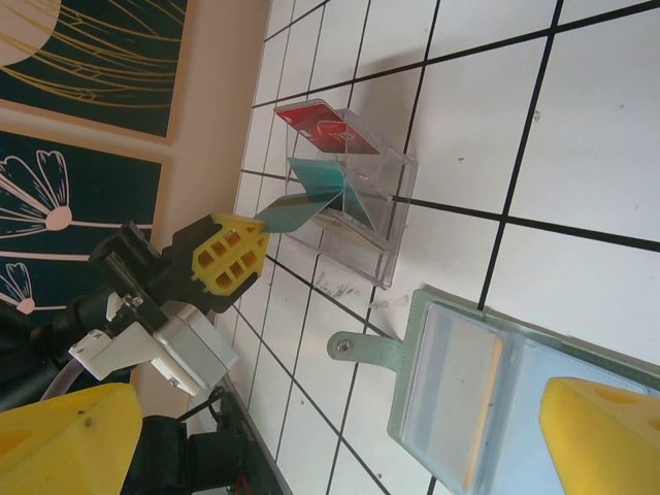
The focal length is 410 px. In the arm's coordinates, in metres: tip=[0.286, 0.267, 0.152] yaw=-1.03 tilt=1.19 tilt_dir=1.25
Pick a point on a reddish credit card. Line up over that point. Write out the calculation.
Reddish credit card: at (315, 119)
Going straight down, the gripper lands at: (636, 389)
Offset right in the picture ≈ -0.131 m
Offset up in the picture ≈ 0.182 m
Picture right, in the arm's axes = (cos(yaw), sin(yaw)) = (cos(-1.03), sin(-1.03)) = (0.515, -0.857)
Picture up, in the arm's axes = (-sin(yaw), cos(yaw)) = (0.857, 0.515)
Move = offset right * picture right + offset up * picture up = -0.131 * (0.515, -0.857) + 0.182 * (0.857, 0.515) = (0.089, 0.206) m
Target = tip + move = (0.286, 0.267) + (0.089, 0.206) = (0.375, 0.473) m
Distance to move = sqrt(0.089^2 + 0.206^2) = 0.224 m
Already lined up (within 0.02 m)? 0.224 >= 0.02, so no
